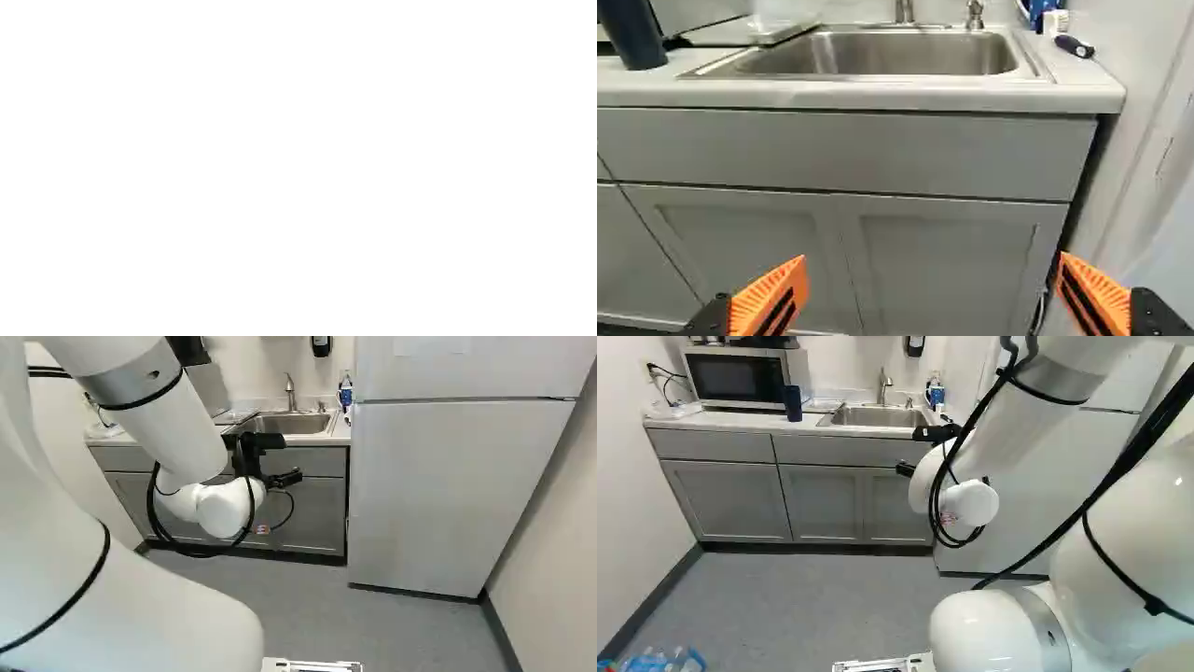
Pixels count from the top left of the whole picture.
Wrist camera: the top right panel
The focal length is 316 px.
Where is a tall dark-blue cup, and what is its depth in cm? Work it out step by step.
Pixel: (620, 16)
Endpoints: (602, 25), (647, 3)
Span in the image = √((647 - 602)² + (25 - 3)²) = 50 px
Physical span ≈ 8.2 cm
Depth = focal length × physical span / span in the image = 316 × 8.2 / 50 = 51.8 cm
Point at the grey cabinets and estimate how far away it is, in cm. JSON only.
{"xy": [945, 267], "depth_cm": 68.1}
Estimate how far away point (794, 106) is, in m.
0.500
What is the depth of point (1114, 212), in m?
0.460
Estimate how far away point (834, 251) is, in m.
0.691
